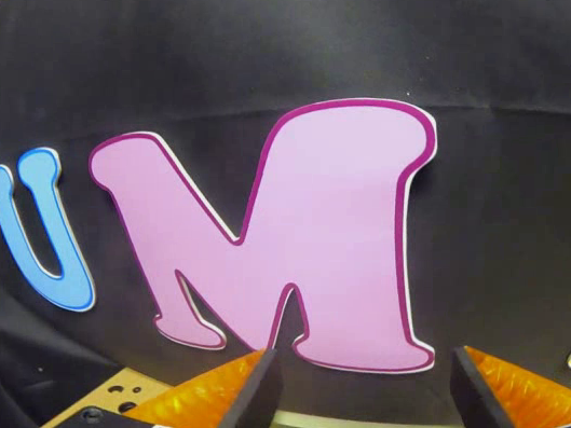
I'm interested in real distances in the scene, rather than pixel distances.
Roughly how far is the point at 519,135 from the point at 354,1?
155mm

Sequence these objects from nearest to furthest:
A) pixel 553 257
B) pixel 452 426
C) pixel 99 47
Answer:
1. pixel 553 257
2. pixel 99 47
3. pixel 452 426

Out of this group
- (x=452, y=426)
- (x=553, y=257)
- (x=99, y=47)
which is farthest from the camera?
(x=452, y=426)

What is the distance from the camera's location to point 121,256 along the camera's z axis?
1.268 feet

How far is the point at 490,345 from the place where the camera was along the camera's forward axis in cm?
25.9

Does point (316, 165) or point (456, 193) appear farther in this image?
point (316, 165)

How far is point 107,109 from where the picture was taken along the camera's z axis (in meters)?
0.31

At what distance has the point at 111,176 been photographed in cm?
33.5

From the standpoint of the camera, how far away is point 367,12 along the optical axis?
0.19m

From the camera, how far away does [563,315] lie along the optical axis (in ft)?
0.71

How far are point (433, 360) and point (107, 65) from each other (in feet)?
1.53

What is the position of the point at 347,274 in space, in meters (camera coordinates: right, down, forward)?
(0.049, 0.056, 0.273)

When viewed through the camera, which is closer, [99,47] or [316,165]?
[316,165]

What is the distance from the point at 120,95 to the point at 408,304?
1.140 feet

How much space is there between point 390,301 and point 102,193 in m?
0.33

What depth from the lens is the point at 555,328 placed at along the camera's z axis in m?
0.23

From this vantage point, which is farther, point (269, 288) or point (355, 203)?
point (269, 288)

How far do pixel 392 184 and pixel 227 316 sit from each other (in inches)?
9.24

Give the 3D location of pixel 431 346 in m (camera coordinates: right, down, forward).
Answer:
(0.129, 0.142, 0.279)

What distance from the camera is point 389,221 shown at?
0.24m

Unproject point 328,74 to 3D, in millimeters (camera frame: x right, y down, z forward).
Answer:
(26, -109, 221)

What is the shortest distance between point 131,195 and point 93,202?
8.0cm

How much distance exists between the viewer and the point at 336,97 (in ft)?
0.73
